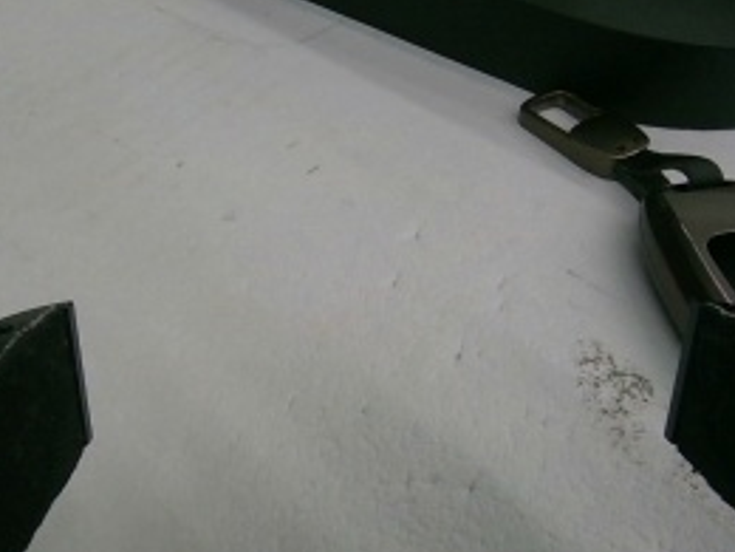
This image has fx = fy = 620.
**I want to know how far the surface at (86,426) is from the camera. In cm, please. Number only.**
9

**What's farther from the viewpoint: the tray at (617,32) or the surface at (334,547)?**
tray at (617,32)

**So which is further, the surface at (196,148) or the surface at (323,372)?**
surface at (196,148)

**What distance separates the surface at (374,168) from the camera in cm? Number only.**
20

